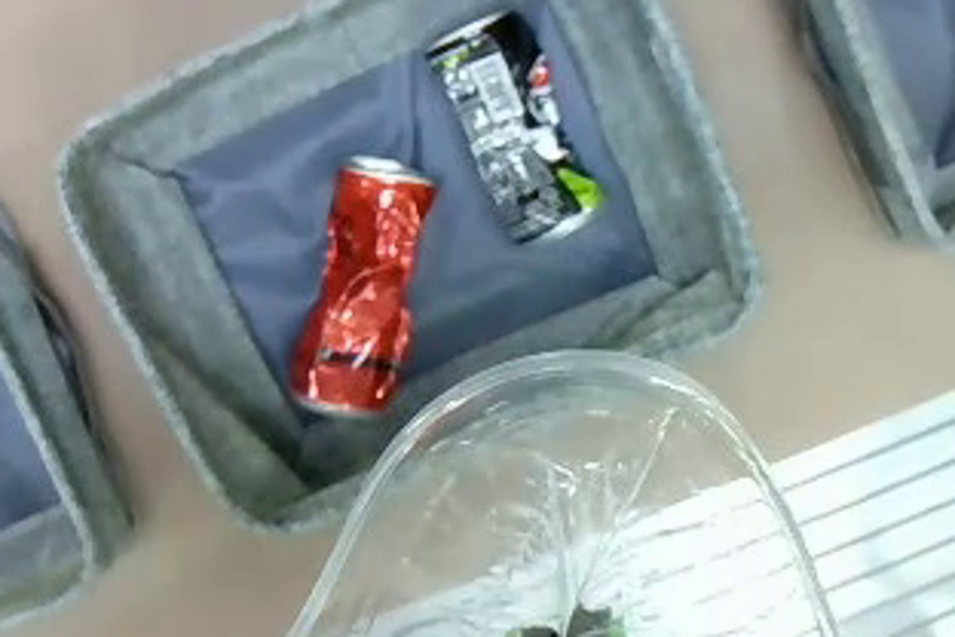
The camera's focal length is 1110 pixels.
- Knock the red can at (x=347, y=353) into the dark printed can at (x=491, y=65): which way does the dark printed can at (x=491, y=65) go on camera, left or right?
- right
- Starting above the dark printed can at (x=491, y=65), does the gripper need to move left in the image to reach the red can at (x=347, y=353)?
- yes
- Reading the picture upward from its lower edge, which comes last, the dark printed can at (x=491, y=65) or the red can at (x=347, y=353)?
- the dark printed can
